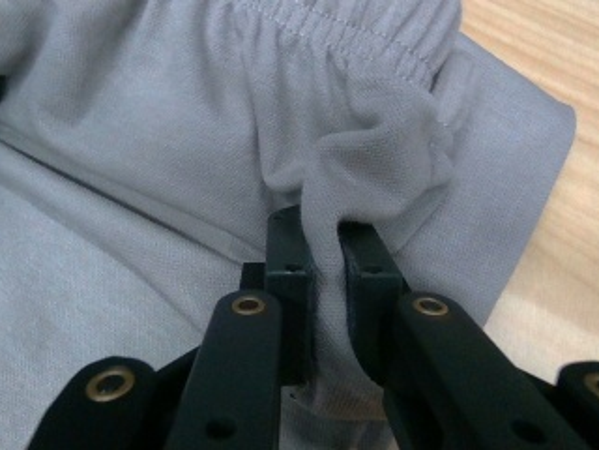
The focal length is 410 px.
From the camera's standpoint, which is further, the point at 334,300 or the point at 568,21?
the point at 568,21

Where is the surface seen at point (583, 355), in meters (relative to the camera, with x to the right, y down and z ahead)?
(0.076, 0.035, 0.113)

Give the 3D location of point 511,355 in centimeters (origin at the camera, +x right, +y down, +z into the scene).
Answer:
(5.7, 3.5, 11.2)

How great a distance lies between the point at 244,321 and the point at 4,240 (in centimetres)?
7.0

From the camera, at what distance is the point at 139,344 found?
0.089m

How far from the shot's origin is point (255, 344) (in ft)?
0.204

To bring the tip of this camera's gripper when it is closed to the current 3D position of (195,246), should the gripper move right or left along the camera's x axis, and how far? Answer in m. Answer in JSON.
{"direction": "left", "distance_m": 0.027}

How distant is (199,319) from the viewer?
0.300ft

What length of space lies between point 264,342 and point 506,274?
65 millimetres

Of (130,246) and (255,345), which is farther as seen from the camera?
(130,246)

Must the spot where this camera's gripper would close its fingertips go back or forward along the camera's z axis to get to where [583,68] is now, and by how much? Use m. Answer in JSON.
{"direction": "forward", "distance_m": 0.040}

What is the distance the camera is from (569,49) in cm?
15.6

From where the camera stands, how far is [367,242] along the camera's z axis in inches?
3.43

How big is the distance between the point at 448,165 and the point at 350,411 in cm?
6.1

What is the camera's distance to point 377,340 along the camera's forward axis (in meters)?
0.079

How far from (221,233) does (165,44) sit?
0.060 m

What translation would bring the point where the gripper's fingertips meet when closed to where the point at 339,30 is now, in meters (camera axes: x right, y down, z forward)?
(0.010, -0.064, 0.008)

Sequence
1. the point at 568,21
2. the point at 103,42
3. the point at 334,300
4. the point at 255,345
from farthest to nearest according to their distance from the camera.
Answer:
the point at 568,21 → the point at 103,42 → the point at 334,300 → the point at 255,345

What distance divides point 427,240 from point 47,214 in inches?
3.74

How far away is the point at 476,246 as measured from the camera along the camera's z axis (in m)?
0.097

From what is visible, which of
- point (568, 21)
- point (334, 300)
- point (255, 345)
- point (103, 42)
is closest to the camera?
point (255, 345)

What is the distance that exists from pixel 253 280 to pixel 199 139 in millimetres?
40

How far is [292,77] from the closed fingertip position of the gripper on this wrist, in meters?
0.048

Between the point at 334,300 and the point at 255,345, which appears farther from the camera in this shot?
the point at 334,300

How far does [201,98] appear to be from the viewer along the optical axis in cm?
10.7

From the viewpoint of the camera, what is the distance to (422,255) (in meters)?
0.097

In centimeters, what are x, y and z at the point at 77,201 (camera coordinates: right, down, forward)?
(-5.7, -0.6, 10.1)
